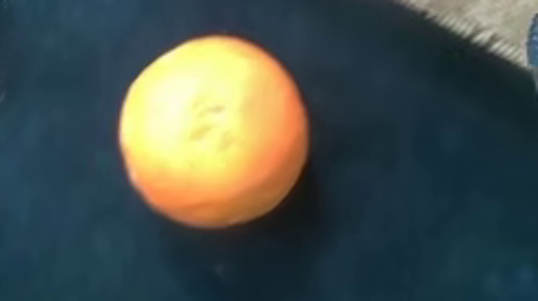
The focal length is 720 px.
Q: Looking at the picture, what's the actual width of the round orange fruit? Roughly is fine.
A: 3 inches
